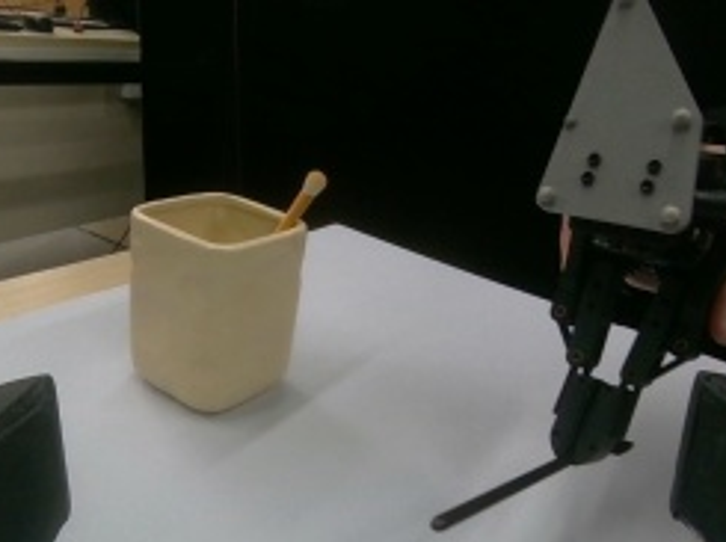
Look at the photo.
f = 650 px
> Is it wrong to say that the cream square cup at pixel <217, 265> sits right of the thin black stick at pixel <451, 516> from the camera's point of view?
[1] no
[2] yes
[2] yes
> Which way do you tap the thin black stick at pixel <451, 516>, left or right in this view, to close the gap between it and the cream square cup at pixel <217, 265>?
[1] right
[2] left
[2] left
